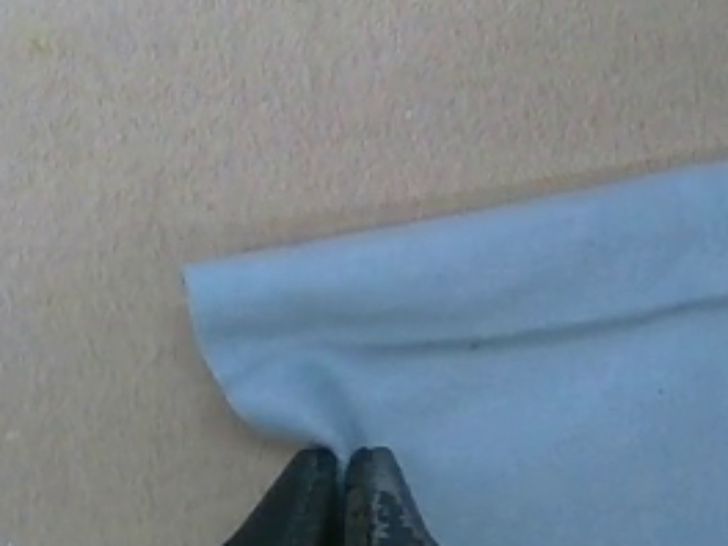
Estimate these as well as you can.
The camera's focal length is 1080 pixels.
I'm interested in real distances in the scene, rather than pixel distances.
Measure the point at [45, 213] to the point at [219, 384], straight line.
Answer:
3.3 cm.
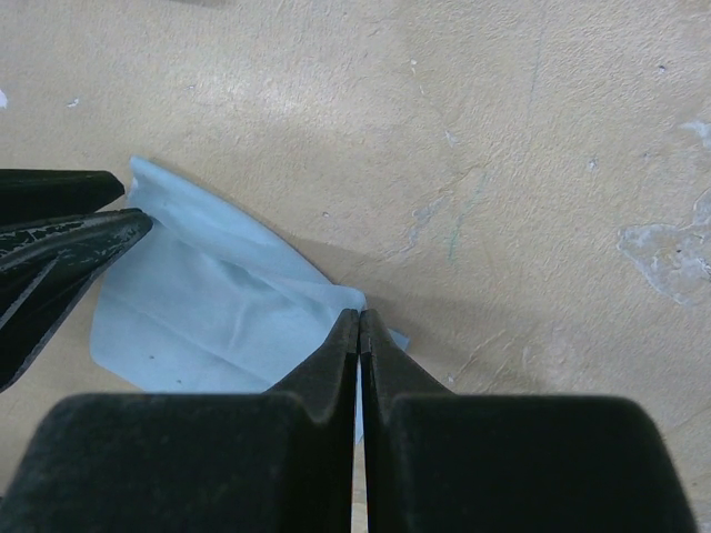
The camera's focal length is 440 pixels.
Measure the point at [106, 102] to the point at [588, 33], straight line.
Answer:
17.9 cm.
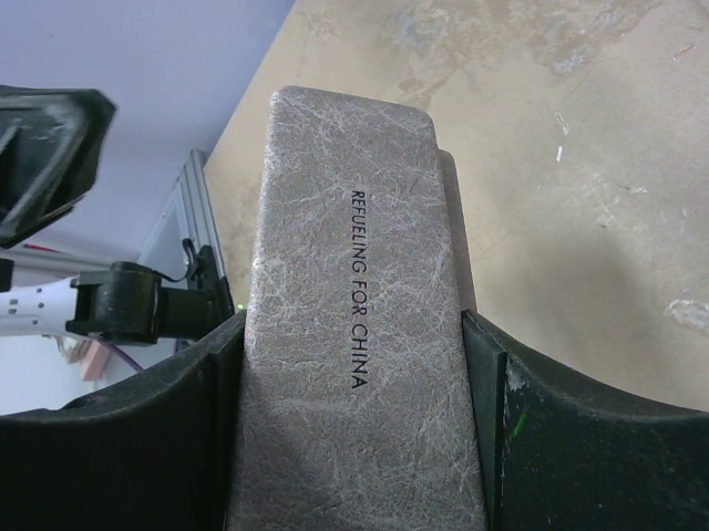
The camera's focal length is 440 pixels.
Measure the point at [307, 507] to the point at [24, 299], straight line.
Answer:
48.7 cm.
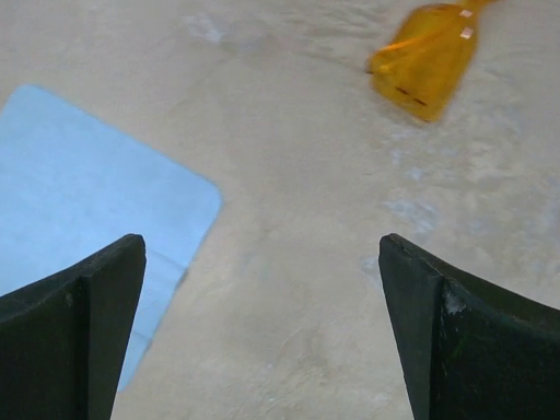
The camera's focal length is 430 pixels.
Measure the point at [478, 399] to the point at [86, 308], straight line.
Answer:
8.7 cm.
